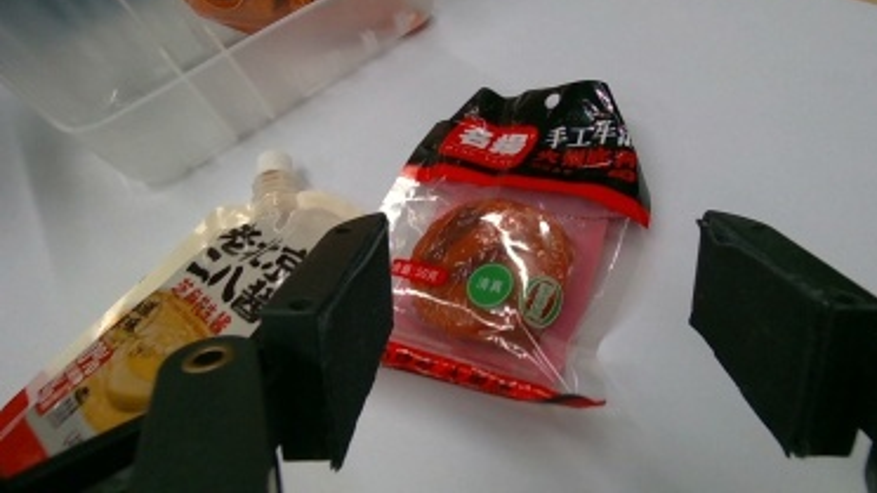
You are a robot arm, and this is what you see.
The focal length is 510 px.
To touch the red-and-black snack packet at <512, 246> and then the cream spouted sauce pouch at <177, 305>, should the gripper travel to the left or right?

left

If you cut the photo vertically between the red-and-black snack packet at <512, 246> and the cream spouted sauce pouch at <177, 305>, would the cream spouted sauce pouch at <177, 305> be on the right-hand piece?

no

